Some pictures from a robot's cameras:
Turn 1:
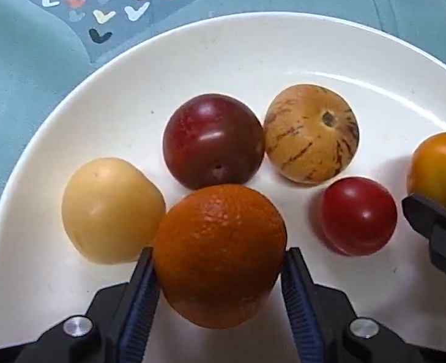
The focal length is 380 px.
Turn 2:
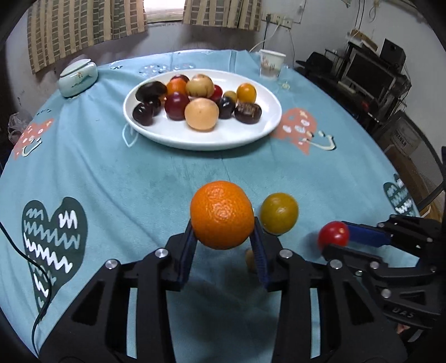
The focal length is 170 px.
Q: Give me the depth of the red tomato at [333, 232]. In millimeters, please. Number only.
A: 115
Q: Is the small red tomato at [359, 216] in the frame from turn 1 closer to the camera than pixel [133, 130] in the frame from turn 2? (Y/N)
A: Y.
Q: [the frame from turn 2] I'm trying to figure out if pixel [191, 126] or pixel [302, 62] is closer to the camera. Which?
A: pixel [191, 126]
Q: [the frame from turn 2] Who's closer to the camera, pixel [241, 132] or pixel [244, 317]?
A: pixel [244, 317]
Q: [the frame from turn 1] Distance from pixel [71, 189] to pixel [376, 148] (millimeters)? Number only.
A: 139
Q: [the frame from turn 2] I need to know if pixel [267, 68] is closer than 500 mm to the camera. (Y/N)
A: Y.
